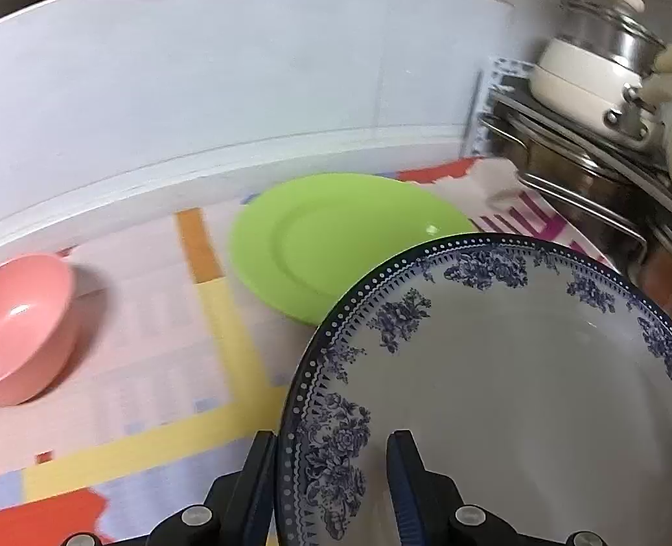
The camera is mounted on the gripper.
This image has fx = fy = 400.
**How much distance lies between the green plate located at (337, 244) and the surface at (105, 324), point to point? [m] Leave out the unit.**
0.200

**Find the distance between the green plate located at (337, 244) and the camera. [m] Leave out the unit.**
0.341

**What's the camera's distance to the pink bowl located at (7, 331)? [m] Leave out the unit.**
0.228

**I want to know how far the surface at (216, 194) is from the camera. [m] Leave out the unit.**
0.366

**Compare the depth of the surface at (524, 368) and the surface at (105, 324). Which is farther?**
surface at (105, 324)

**Measure the pink bowl located at (7, 331) to the surface at (639, 162), straight line. [m] Leave out the unit.**
0.579

**From this vantage point, how far off is the surface at (409, 304)? [m] Leave out the unit.**
0.146

**What's the depth to the surface at (457, 329)? [m] Leave out the unit.**
0.145

